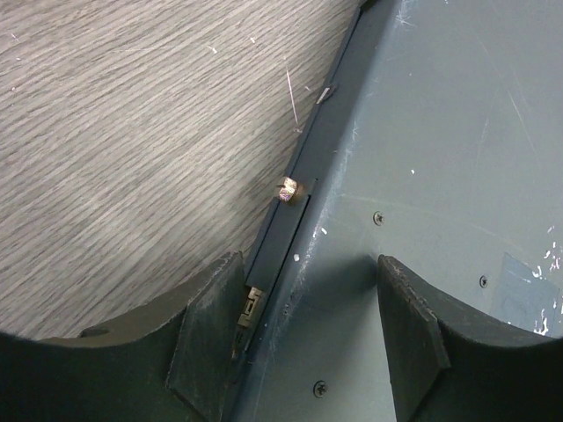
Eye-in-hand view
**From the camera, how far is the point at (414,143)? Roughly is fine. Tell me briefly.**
Looks like 163mm.

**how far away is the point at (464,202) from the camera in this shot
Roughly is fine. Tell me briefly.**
Roughly 173mm from the viewpoint.

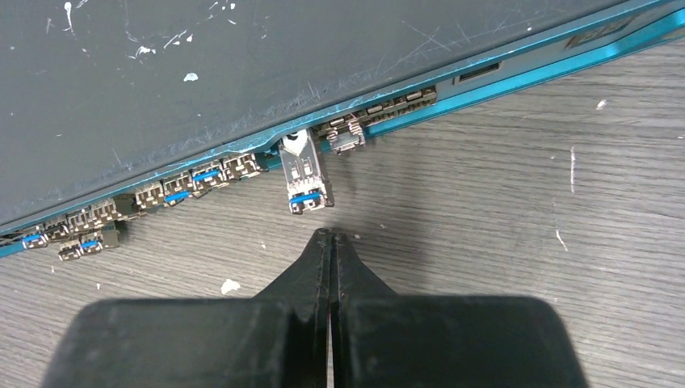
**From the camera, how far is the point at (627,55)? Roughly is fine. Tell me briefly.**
Looks like 122mm.

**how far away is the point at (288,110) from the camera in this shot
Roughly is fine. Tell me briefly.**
Roughly 113mm from the viewpoint.

